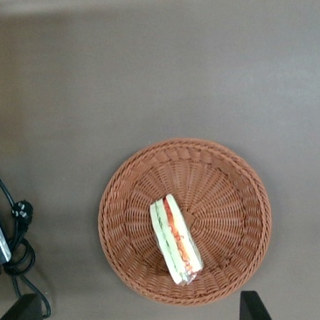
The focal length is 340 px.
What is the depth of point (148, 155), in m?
0.57
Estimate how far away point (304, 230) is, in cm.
63.1
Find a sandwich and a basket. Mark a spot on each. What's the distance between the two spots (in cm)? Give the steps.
Sandwich: at (177, 240), depth ~ 53.7 cm
Basket: at (227, 188), depth ~ 61.0 cm
Gap across the image ~ 12.1 cm
Depth gap = 61.0 - 53.7 = 7.3 cm
Distance = sqrt(gap across the image**2 + depth gap**2) = sqrt(12.1**2 + 7.3**2) = 14.1 cm
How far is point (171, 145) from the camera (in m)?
0.56
